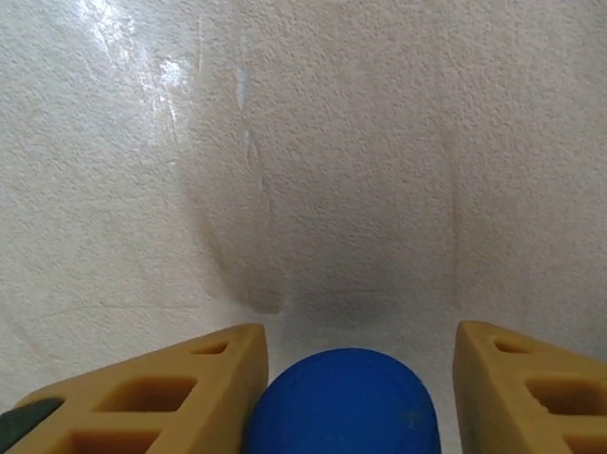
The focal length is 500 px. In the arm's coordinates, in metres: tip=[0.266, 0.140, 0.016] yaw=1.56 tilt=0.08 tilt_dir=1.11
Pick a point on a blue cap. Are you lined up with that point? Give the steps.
Blue cap: pixel (342, 413)
Spot straight below the gripper: (359, 320)
Offset right in the picture ~ -0.004 m
Offset up in the picture ~ 0.006 m, ignoring height (the point only appears below the landing spot because of the viewpoint)
Picture right, in the arm's axes = (cos(yaw), sin(yaw)) = (cos(1.56), sin(1.56)) = (0.011, 1.000)
Picture up, in the arm's axes = (-sin(yaw), cos(yaw)) = (-1.000, 0.011)
Move = offset right * picture right + offset up * picture up = -0.004 * (0.011, 1.000) + 0.006 * (-1.000, 0.011) = (-0.006, -0.004) m
New position = tip + move = (0.266, 0.140) + (-0.006, -0.004) = (0.260, 0.136) m
Distance to move = sqrt((-0.006)**2 + (-0.004)**2) = 0.007 m
Lined up (within 0.02 m)? 0.007 < 0.02, so yes
